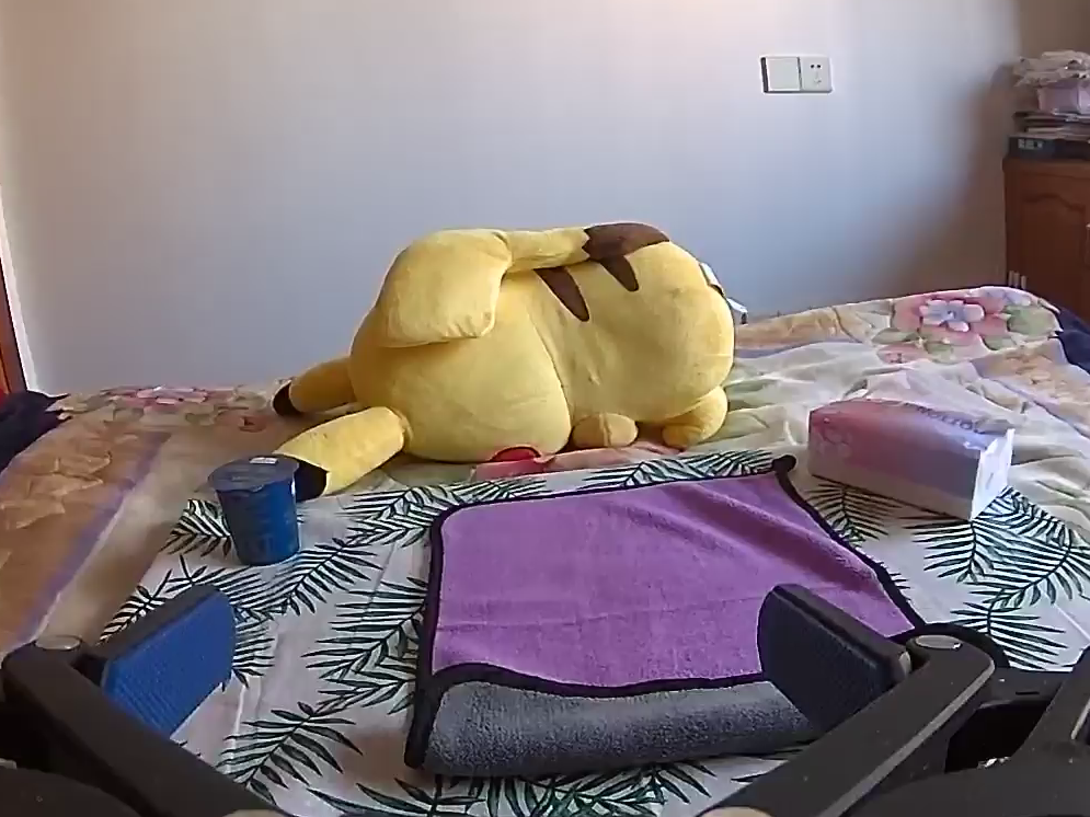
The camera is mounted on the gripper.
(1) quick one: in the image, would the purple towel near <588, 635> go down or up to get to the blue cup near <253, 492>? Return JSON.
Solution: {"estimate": "up"}
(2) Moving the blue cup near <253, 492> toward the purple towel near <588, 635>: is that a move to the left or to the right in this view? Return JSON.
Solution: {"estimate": "right"}
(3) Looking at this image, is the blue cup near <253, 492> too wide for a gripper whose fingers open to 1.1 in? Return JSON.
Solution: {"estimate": true}
